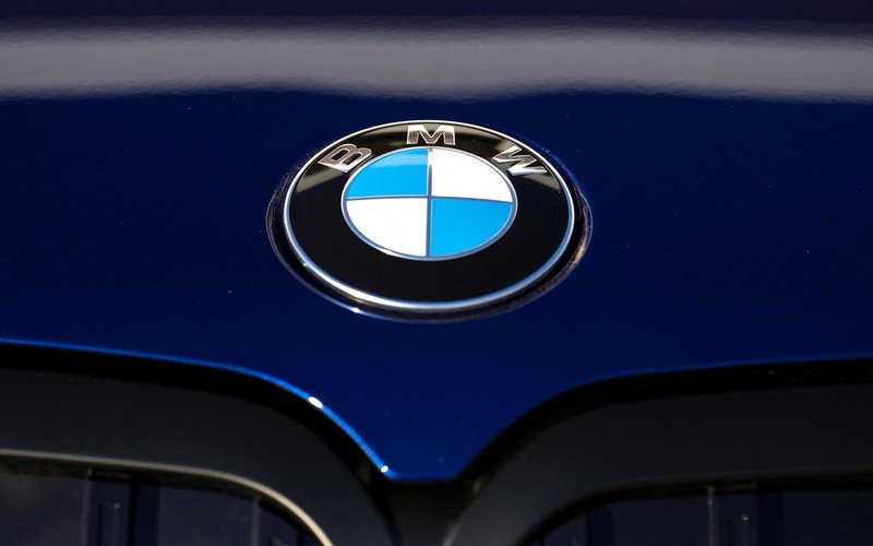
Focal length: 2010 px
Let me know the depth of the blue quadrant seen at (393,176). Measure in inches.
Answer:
22.5in
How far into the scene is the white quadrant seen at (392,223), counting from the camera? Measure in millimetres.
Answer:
556mm
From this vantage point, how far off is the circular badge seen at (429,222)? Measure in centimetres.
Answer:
55.6cm
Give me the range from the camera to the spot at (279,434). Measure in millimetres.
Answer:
521mm
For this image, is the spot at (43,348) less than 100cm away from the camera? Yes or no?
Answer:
Yes
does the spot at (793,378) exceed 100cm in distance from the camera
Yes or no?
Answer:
No
